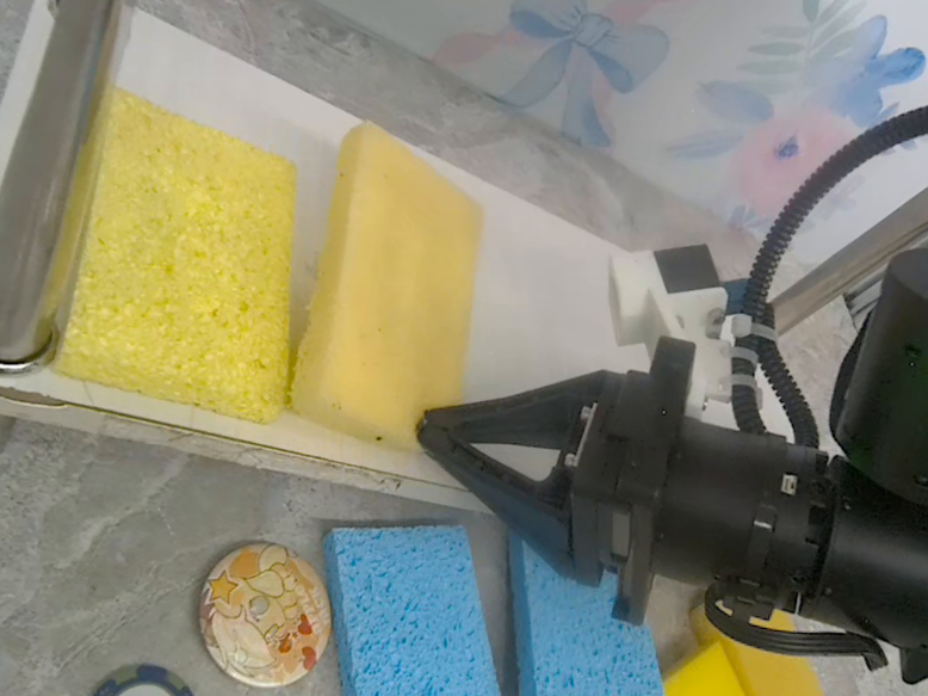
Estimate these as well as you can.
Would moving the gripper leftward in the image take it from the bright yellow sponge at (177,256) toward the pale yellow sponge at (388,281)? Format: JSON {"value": "no"}
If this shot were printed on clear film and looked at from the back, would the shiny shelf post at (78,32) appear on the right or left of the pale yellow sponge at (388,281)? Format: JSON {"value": "right"}
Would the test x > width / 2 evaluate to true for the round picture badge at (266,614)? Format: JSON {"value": "no"}
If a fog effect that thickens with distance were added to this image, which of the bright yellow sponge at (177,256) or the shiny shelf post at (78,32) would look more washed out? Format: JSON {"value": "the bright yellow sponge"}
